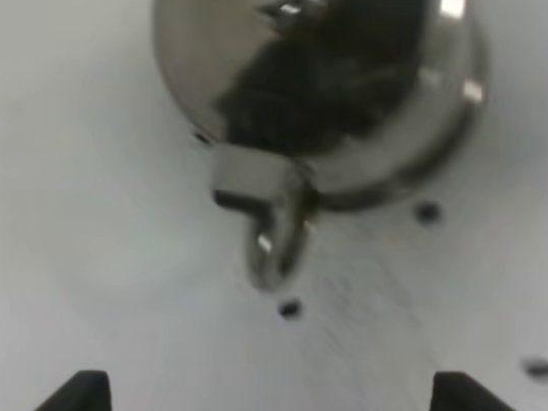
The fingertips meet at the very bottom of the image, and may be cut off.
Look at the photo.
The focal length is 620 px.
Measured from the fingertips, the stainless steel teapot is 7.7 cm away.
